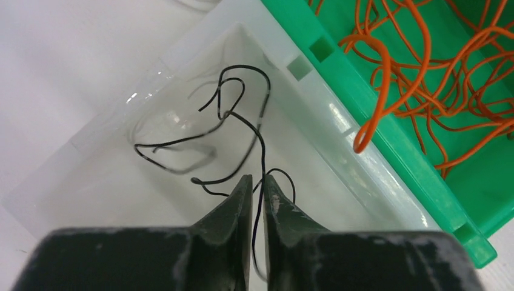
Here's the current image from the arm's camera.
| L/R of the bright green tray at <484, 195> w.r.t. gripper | right |
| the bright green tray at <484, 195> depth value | 5.8 in |
